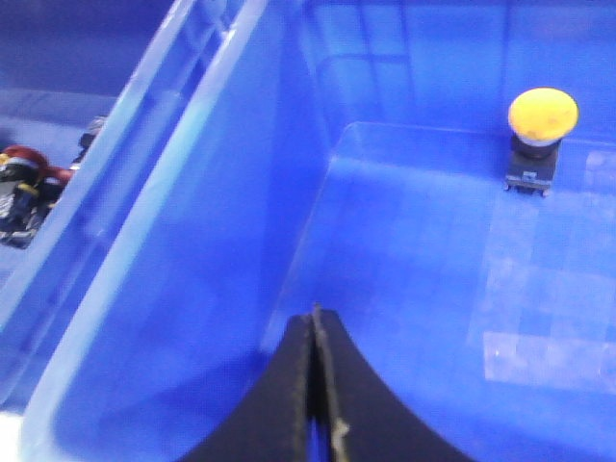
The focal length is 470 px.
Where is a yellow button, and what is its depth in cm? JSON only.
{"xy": [544, 113], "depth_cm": 29.0}
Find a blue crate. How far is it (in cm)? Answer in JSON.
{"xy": [330, 168], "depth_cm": 41.1}
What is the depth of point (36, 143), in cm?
54.6
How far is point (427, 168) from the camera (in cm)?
38.5
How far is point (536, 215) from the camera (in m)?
0.343
